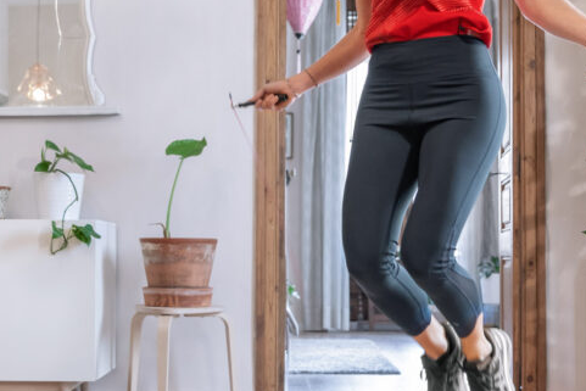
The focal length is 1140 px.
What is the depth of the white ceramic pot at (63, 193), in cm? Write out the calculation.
Edge pixels: (34, 195), (83, 195)
True size ≈ 16.3 cm
Apparent size = 83 − 34 = 49 px
Depth = focal length × true size / apparent size = 1140 × 16.3 / 49 = 379.2 cm
